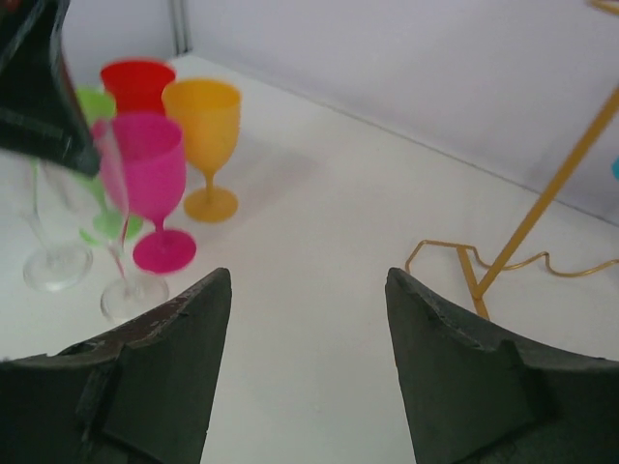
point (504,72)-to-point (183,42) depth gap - 28.9cm.
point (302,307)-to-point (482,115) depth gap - 22.4cm.
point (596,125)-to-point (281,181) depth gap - 31.9cm.
